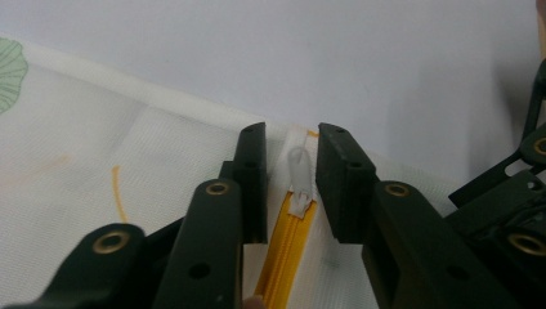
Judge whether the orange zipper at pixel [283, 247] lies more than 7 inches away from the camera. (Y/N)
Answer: N
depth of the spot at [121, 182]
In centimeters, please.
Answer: Close to 10.5 centimeters.
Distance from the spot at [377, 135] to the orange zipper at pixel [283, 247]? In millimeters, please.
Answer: About 64 millimeters apart.
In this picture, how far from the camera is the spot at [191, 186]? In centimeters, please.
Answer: I'd say 10.6 centimeters.
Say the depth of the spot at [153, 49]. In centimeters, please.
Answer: Approximately 13.4 centimeters.
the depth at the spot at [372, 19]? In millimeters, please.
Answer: Approximately 156 millimeters.
